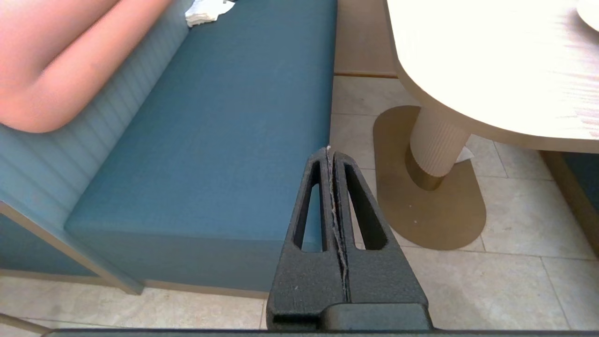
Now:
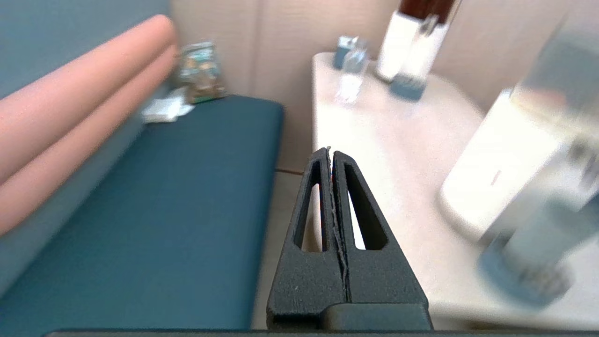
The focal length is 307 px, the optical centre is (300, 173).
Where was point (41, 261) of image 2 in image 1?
[113, 160]
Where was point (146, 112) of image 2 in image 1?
[186, 12]
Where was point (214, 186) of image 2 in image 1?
[269, 79]
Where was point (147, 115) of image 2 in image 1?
[189, 17]
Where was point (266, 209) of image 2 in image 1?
[329, 96]
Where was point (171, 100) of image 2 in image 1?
[211, 2]
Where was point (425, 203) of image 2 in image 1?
[551, 30]
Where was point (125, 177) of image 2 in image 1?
[177, 80]
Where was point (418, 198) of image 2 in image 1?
[539, 26]
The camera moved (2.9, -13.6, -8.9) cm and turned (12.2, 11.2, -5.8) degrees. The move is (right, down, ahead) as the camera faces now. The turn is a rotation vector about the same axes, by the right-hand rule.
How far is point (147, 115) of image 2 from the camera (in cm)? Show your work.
In image 1: (189, 17)
Lens distortion: small
With the camera's turn undone = (189, 17) rotated by (-12.2, -11.2, 5.8) degrees = (142, 70)
Parallax in y = 70 - 115 = -45 px
Pixels from centre = 70 - 173 = -103 px
Depth = (focal length × move down - pixels from centre × move ahead) / parallax = (307 × (-13.6) - (-103) × (-8.9)) / (-45) = (-4175.2 - 916.7) / (-45) = -5091.9 / (-45) = 113.2 cm
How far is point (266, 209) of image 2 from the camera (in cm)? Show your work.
In image 1: (329, 96)
Lens distortion: small
With the camera's turn undone = (329, 96) rotated by (-12.2, -11.2, 5.8) degrees = (273, 163)
Parallax in y = 163 - 209 = -46 px
Pixels from centre = 163 - 173 = -10 px
Depth = (focal length × move down - pixels from centre × move ahead) / parallax = (307 × (-13.6) - (-10) × (-8.9)) / (-46) = (-4175.2 - 89) / (-46) = -4264.2 / (-46) = 92.7 cm
